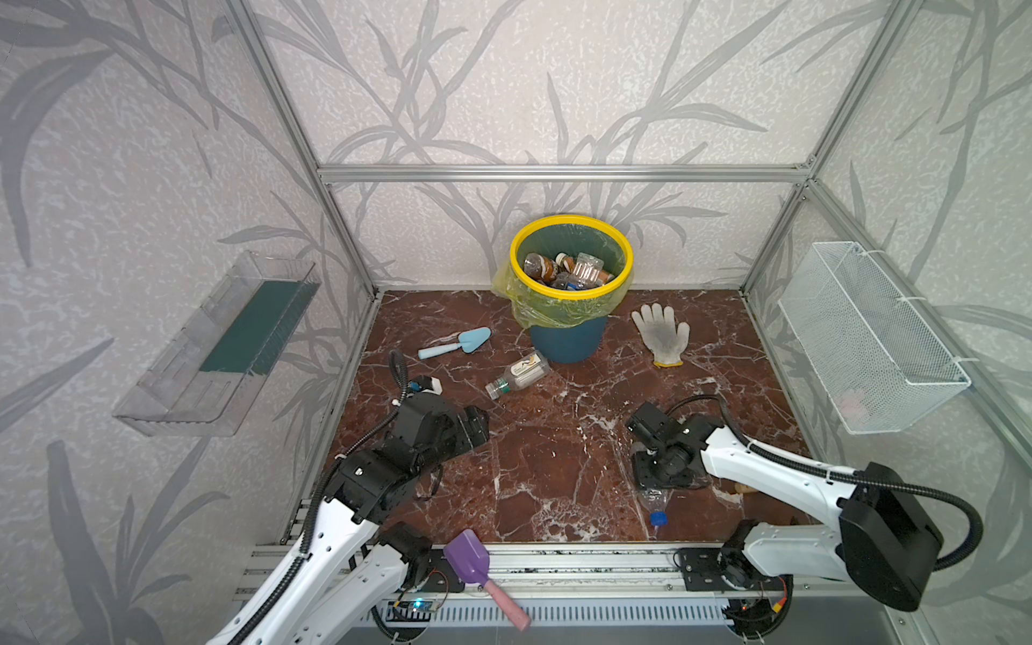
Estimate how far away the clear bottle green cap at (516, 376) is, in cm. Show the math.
True span: about 17.1 cm
Endpoints: (489, 398), (542, 353)
Span in pixels = sqrt((542 - 489)^2 + (398 - 353)^2) = 70 px
Focal length: about 400 px
Depth = focal length * true span / span in pixels = 400 * 17.1 / 70 = 97.7 cm
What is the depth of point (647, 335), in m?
1.12
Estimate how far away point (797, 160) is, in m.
0.97
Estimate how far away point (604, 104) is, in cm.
87.3
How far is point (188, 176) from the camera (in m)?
0.64
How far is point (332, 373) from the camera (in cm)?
106.8
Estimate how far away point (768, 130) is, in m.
0.92
